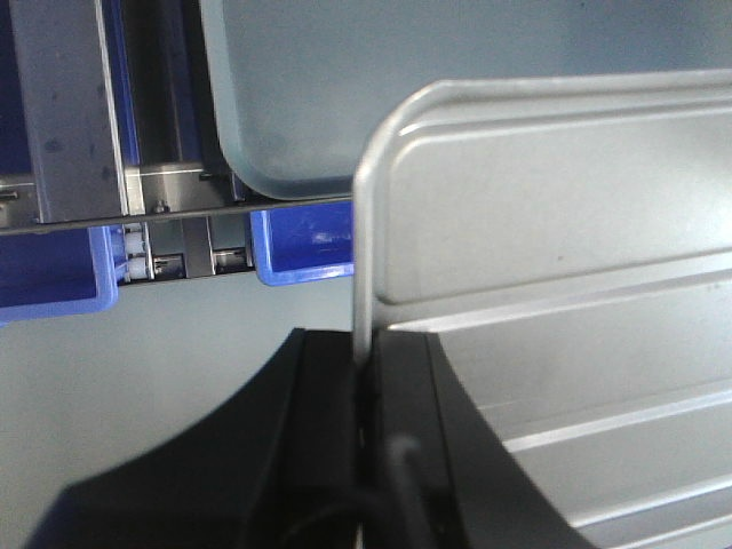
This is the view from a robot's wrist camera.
> What's the camera depth reading for the spot at pixel column 593, row 32? No need to be exact.
13 inches
> Do you think the spot at pixel column 84, row 160 or the spot at pixel column 518, row 172 is closer to the camera?
the spot at pixel column 518, row 172
> the spot at pixel column 668, row 247 vs the spot at pixel column 422, row 365, which is further away
the spot at pixel column 668, row 247
> Is the spot at pixel column 442, row 136 less than 4 inches from the camera?
no
> dist the spot at pixel column 442, row 136 to the spot at pixel column 518, row 172? No need to be exact.
1 inch
> I'd like the distance from the camera to the spot at pixel column 526, row 60. No need to be exact.
12 inches
> How long would a straight line from the spot at pixel column 422, row 365 to the spot at pixel column 526, row 60 be? No need to be exact.
10 inches
